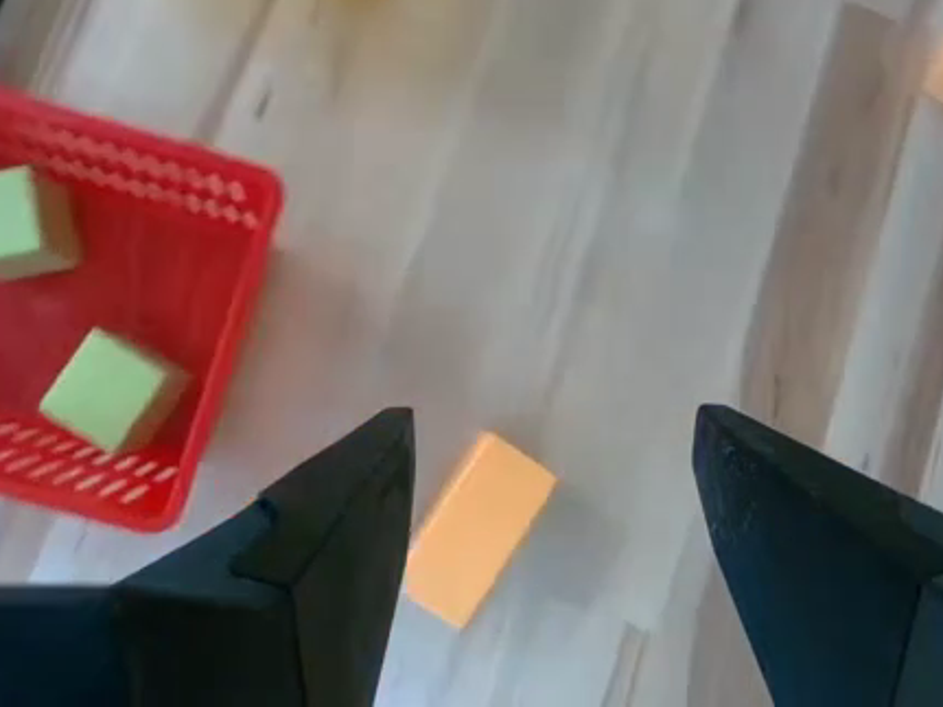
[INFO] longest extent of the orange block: 6.1cm
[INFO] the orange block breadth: 3.2cm
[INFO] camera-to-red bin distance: 25.8cm
